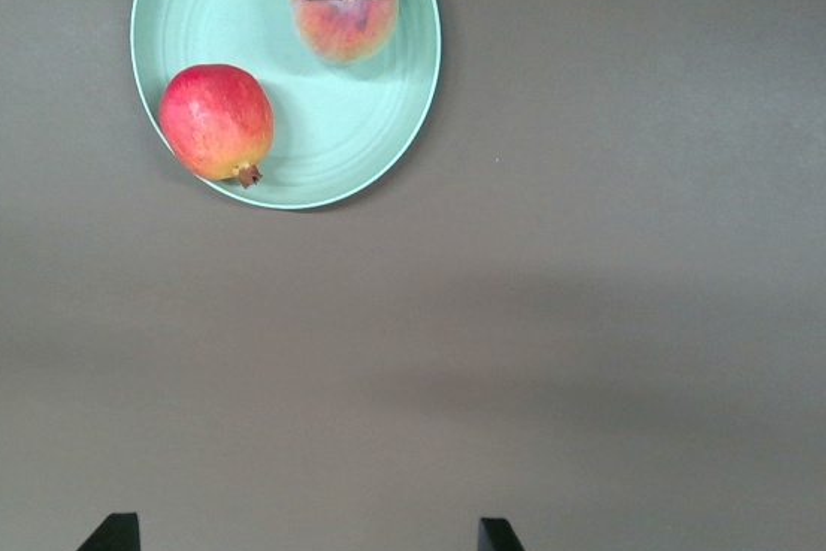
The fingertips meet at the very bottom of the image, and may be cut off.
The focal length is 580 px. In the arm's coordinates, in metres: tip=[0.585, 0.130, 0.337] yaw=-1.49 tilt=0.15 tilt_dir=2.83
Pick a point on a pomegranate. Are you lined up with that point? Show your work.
Pomegranate: pixel (217, 120)
Going straight down, the gripper lands at: (357, 291)
Gap right in the image ≈ -0.090 m
Gap up in the image ≈ 0.133 m
Image right, in the arm's axes = (cos(yaw), sin(yaw)) = (cos(-1.49), sin(-1.49)) = (0.081, -0.997)
Image up, in the arm's axes = (-sin(yaw), cos(yaw)) = (0.997, 0.081)
Move = gap right * image right + gap up * image up = -0.090 * (0.081, -0.997) + 0.133 * (0.997, 0.081) = (0.125, 0.101) m
Target = tip + move = (0.585, 0.130) + (0.125, 0.101) = (0.710, 0.231) m
Distance to move = sqrt(0.125^2 + 0.101^2) = 0.161 m
Lined up (within 0.02 m)? 0.161 >= 0.02, so no
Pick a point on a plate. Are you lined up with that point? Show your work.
Plate: pixel (350, 120)
Going straight down, the gripper lands at: (357, 291)
Gap right in the image ≈ -0.004 m
Gap up in the image ≈ 0.138 m
Image right, in the arm's axes = (cos(yaw), sin(yaw)) = (cos(-1.49), sin(-1.49)) = (0.081, -0.997)
Image up, in the arm's axes = (-sin(yaw), cos(yaw)) = (0.997, 0.081)
Move = gap right * image right + gap up * image up = -0.004 * (0.081, -0.997) + 0.138 * (0.997, 0.081) = (0.137, 0.015) m
Target = tip + move = (0.585, 0.130) + (0.137, 0.015) = (0.722, 0.145) m
Distance to move = sqrt(0.137^2 + 0.015^2) = 0.138 m
Lined up (within 0.02 m)? 0.138 >= 0.02, so no
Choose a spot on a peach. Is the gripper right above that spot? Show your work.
Peach: pixel (342, 0)
Going straight down, the gripper lands at: (357, 291)
Gap right in the image ≈ -0.004 m
Gap up in the image ≈ 0.205 m
Image right, in the arm's axes = (cos(yaw), sin(yaw)) = (cos(-1.49), sin(-1.49)) = (0.081, -0.997)
Image up, in the arm's axes = (-sin(yaw), cos(yaw)) = (0.997, 0.081)
Move = gap right * image right + gap up * image up = -0.004 * (0.081, -0.997) + 0.205 * (0.997, 0.081) = (0.204, 0.021) m
Target = tip + move = (0.585, 0.130) + (0.204, 0.021) = (0.789, 0.151) m
Distance to move = sqrt(0.204^2 + 0.021^2) = 0.205 m
Lined up (within 0.02 m)? 0.205 >= 0.02, so no
